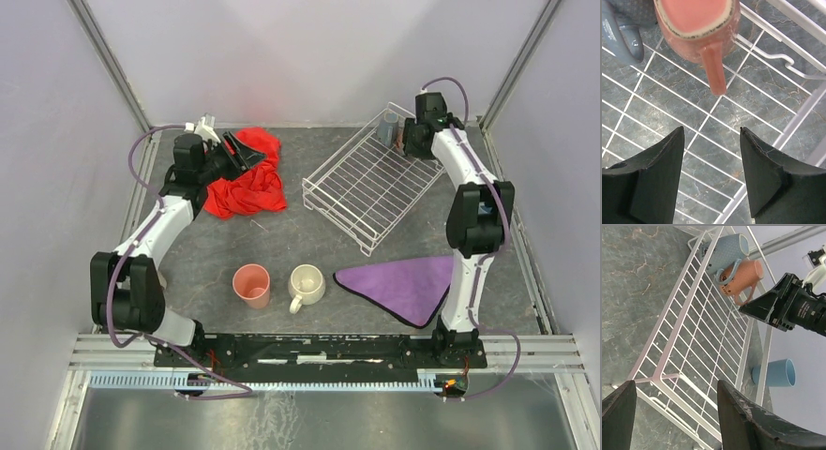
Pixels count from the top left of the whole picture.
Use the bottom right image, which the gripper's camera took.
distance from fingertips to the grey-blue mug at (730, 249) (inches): 16.5
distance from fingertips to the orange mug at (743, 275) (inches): 17.5
